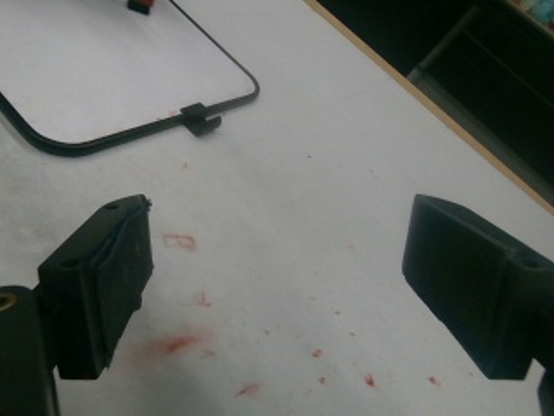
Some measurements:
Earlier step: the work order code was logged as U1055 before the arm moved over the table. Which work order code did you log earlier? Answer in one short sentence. The work order code I logged was U1055.
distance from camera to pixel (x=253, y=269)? Maybe 6.9 inches.
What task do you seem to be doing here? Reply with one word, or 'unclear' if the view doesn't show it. Unclear
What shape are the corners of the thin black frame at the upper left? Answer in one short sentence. The frame's corners are rounded.
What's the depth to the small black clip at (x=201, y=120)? The small black clip at (x=201, y=120) sits about 8.4 inches away.
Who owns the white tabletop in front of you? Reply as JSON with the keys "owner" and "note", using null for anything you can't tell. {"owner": null, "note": "I can't tell who owns the tabletop from a photo."}
